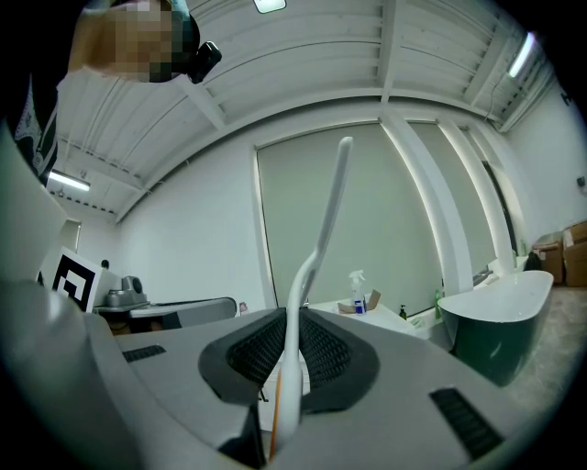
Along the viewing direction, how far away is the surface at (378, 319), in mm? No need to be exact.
556
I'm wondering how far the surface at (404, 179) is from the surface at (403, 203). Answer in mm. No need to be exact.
272
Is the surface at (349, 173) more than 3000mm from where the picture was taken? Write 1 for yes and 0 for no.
0
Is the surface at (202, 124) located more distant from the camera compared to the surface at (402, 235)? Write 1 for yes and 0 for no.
1
